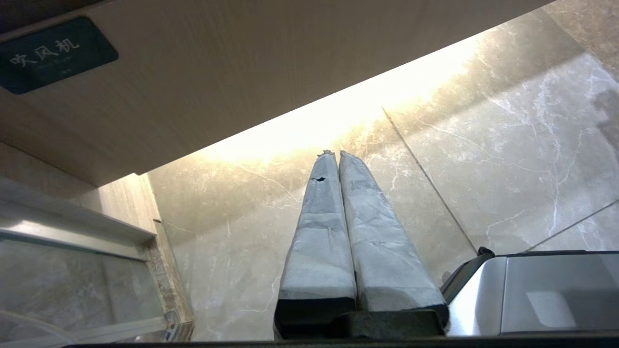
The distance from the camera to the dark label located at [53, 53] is 28.5 cm.
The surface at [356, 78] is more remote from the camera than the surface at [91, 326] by 15.2 cm.
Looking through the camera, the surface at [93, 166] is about 44.1 cm away.
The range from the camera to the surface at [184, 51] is 34.5 cm.
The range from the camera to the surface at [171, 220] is 68.4 cm.
